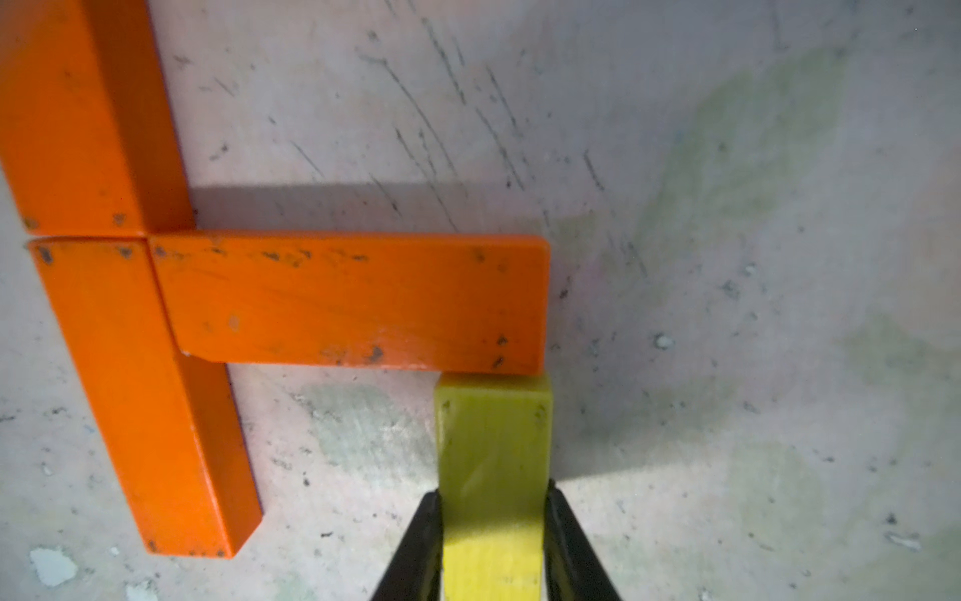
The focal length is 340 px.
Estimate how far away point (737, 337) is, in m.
0.087
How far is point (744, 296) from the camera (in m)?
0.084
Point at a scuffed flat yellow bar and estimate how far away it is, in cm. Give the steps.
Position in the image: (494, 458)
Opposite edges: (439, 487), (548, 487)
Apparent size = 548 - 439 = 109 px
Actual size ≈ 2.7 cm
Distance = focal length · actual size / apparent size = 340 · 2.7 / 109 = 8.4 cm
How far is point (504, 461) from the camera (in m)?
0.082
